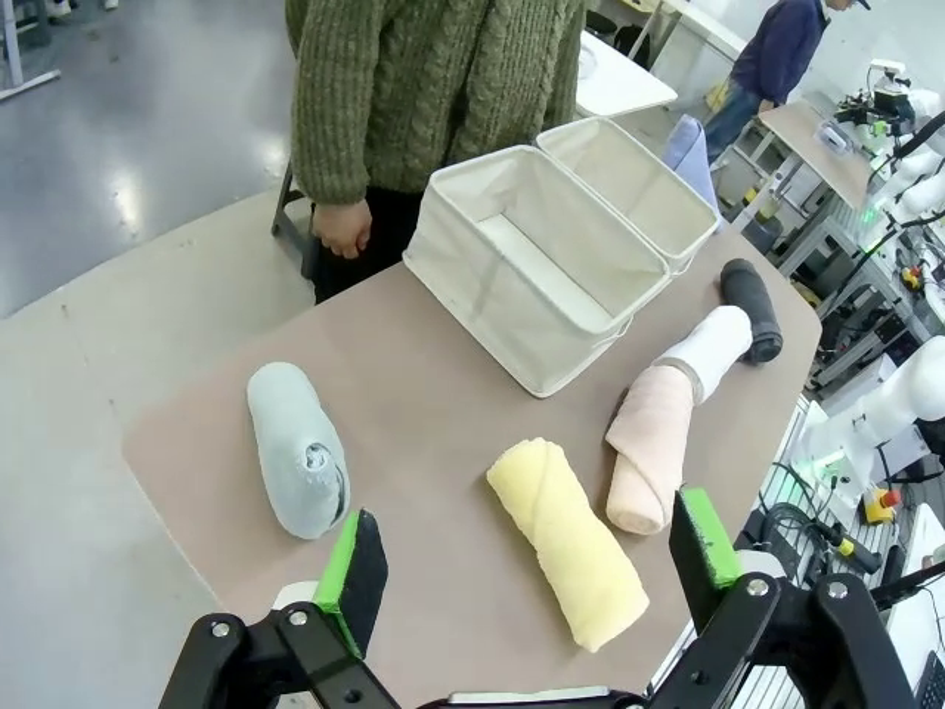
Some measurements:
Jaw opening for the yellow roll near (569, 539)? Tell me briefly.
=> The yellow roll near (569, 539): about 3.0 in.
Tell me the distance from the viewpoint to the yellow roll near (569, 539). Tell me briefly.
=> That's 19.6 in.
